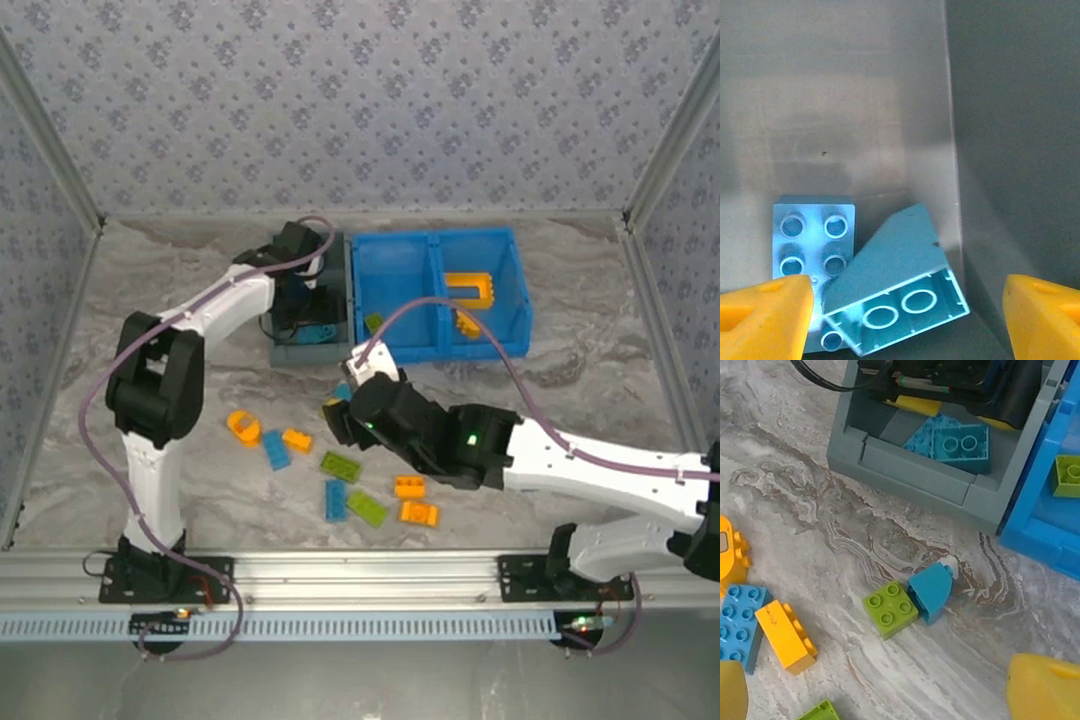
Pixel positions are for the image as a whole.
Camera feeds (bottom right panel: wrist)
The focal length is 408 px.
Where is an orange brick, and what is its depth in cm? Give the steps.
Pixel: (788, 636)
Opposite edges: (767, 605), (806, 669)
Size in the image = √((806 - 767)² + (669 - 605)²) = 75 px
Physical size ≈ 5.4 cm
Distance from the camera = focal length × physical size / size in the image = 408 × 5.4 / 75 = 29.4 cm
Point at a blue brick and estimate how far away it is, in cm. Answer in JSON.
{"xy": [738, 625], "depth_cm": 30.4}
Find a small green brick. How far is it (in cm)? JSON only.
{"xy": [891, 608], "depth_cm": 30.2}
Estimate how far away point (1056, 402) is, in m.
0.270
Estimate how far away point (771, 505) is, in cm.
37.8
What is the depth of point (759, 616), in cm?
29.4
